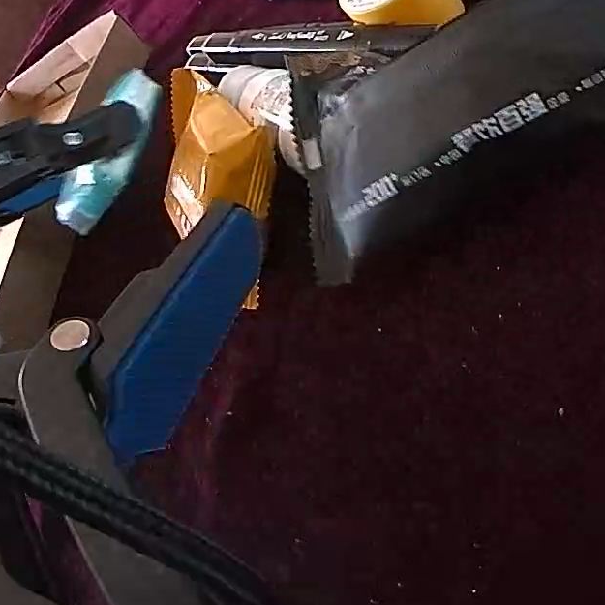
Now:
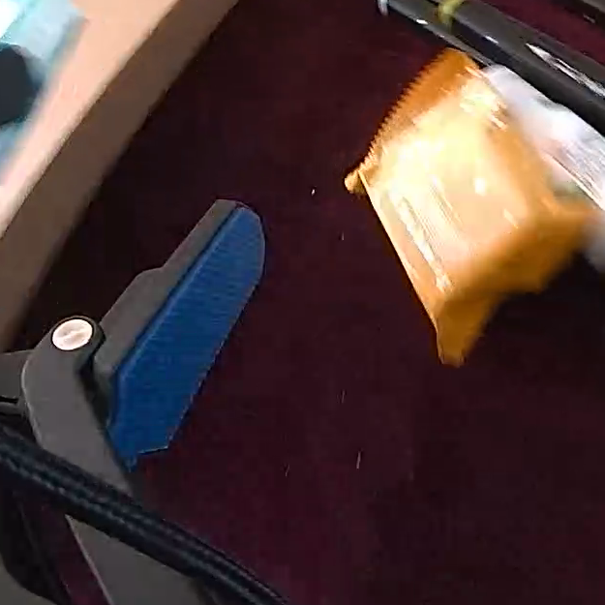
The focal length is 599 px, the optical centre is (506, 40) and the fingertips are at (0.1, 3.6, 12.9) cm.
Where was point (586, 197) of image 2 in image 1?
[268, 121]
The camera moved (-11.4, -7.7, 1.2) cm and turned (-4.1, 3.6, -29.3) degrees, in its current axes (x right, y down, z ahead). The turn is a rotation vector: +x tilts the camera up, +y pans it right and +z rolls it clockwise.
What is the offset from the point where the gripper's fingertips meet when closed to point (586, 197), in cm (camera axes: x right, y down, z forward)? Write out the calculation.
In image 1: (268, 121)
Lens distortion: large, but it mostly cancels out here
With the camera's turn undone = (268, 121) rotated by (4.1, -3.6, 29.3) degrees = (226, -58)
Shift in x = 226 - 586 = -360 px
Pixels from centre = 226 - 506 = -280 px
Depth = (focal length * move right - pixels from centre * move ahead) / shift = (599 * (-11.4) - (-280) * 1.2) / (-360) = (-6828.6 - (-336)) / (-360) = -6492.6 / (-360) = 18.0 cm
Right of the camera: about 2.5 cm
Down from the camera: about 4.9 cm
Offset = (right, down, depth) - fingertips = (2.5, 4.9, 18.0) - (0.1, 3.6, 12.9) = (2.4, 1.3, 5.1) cm
Between the fingers? no
